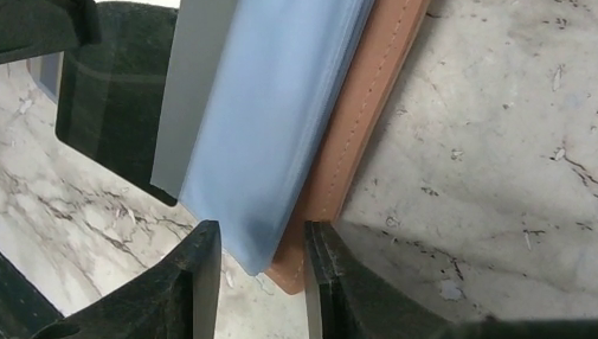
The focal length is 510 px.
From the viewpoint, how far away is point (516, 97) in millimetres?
112

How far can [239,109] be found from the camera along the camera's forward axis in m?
0.145

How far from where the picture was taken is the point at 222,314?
7.68 inches

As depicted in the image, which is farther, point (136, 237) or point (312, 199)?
point (136, 237)

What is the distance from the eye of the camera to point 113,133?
6.95 inches

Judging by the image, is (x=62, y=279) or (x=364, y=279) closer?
(x=364, y=279)

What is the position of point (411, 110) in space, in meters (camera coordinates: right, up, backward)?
(0.028, 0.014, -0.127)

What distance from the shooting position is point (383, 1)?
11.7cm

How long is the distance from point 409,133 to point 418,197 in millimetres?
17

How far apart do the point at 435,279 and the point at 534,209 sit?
0.033m

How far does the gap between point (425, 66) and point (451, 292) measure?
0.058 m

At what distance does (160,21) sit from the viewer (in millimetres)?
151

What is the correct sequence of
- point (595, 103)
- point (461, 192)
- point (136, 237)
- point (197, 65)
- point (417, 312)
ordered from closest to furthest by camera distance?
point (417, 312)
point (595, 103)
point (461, 192)
point (197, 65)
point (136, 237)

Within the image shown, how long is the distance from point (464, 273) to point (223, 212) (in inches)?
2.88

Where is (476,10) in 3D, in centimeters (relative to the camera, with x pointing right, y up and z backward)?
(3.9, 3.5, -11.2)

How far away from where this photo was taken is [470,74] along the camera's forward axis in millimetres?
117

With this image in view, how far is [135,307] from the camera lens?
0.273 ft

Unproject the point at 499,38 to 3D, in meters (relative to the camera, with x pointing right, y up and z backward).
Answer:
(0.043, 0.028, -0.111)

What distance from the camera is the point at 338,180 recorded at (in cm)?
13.8

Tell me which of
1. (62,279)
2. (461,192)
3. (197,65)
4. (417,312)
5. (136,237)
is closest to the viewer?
(417,312)

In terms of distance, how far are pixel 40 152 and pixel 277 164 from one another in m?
0.156

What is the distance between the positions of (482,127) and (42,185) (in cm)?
21.7

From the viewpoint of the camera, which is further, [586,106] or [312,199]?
[312,199]
